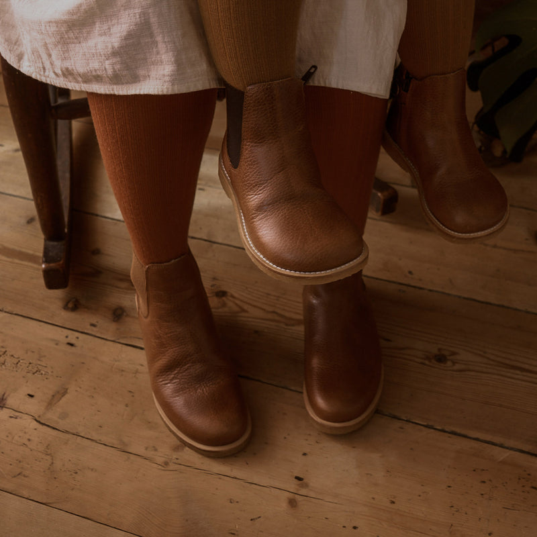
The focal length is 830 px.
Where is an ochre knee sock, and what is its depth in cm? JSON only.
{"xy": [154, 163], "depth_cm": 85.1}
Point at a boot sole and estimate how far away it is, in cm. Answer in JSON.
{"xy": [281, 270], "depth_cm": 80.8}
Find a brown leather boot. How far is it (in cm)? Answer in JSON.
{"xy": [189, 359], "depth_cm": 97.1}
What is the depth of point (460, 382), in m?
1.02
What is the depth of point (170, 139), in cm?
84.7
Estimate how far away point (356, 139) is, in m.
0.91
